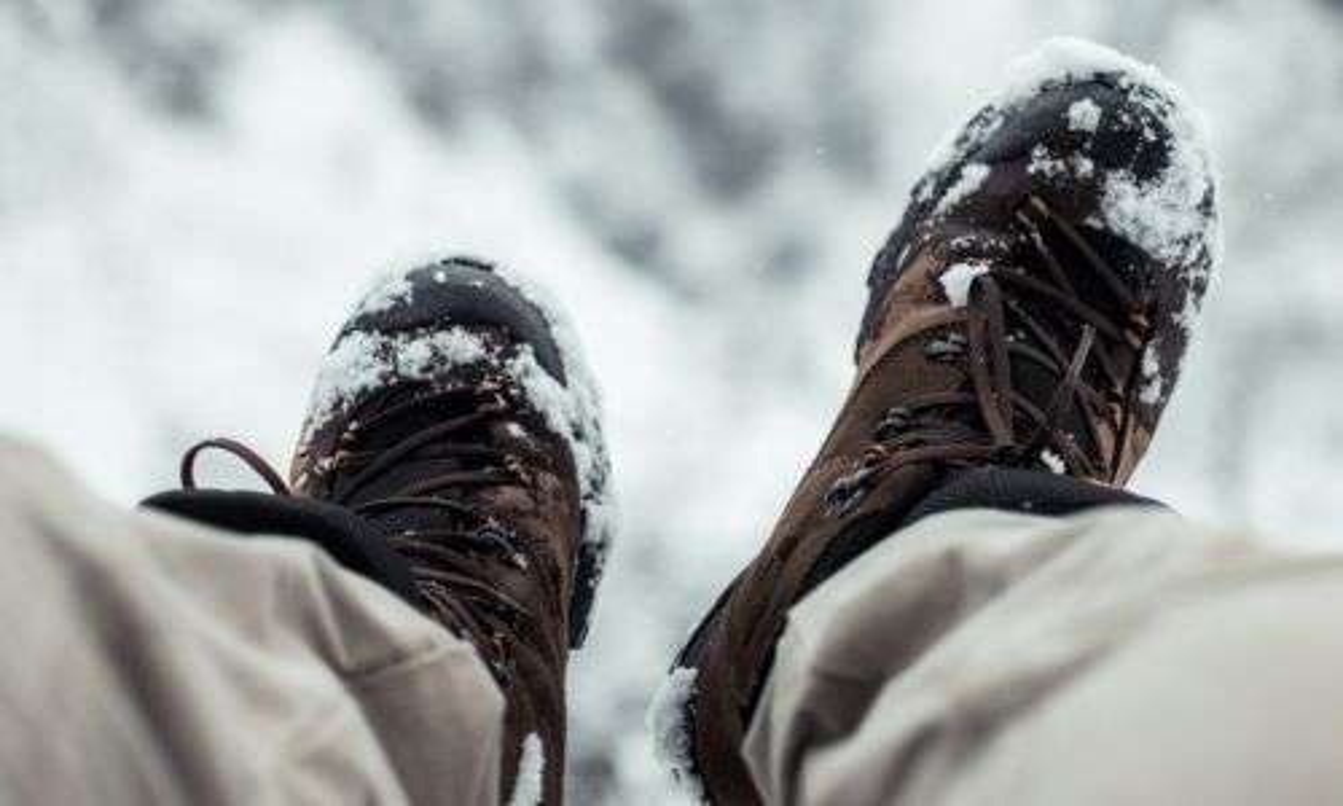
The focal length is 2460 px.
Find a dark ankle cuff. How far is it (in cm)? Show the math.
Position in the image: (296, 525)
Opposite edges: (143, 501), (409, 568)
Apparent size = √((409 − 143)² + (568 − 501)²) = 274 px
True size ≈ 10.5 cm
Depth = focal length × true size / apparent size = 2460 × 10.5 / 274 = 94.3 cm
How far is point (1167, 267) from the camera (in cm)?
126.5
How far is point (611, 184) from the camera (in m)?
1.368
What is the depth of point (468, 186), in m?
1.369
